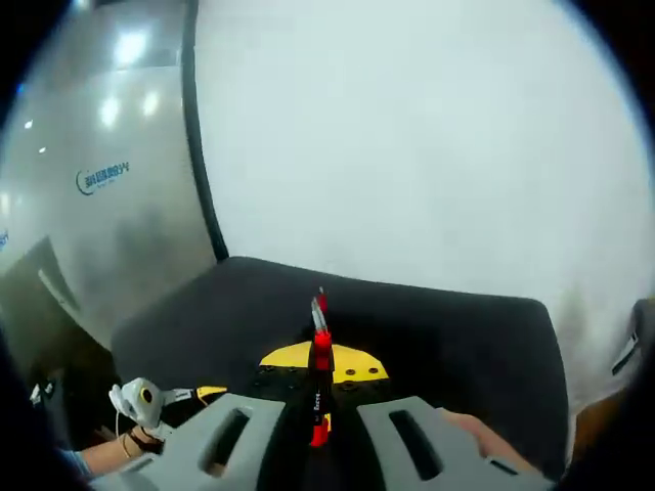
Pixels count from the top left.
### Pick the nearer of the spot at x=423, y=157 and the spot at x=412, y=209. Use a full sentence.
Comparing how far the spot at x=423, y=157 and the spot at x=412, y=209 are from the camera, the nearer is the spot at x=423, y=157.

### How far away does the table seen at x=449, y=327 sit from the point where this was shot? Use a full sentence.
The table seen at x=449, y=327 has a depth from the camera of 396 mm.

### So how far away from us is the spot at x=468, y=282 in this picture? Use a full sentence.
Looking through the camera, the spot at x=468, y=282 is about 474 mm away.

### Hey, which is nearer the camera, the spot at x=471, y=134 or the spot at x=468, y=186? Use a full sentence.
Checking the spot at x=471, y=134 against the spot at x=468, y=186, the one with less depth is the spot at x=471, y=134.

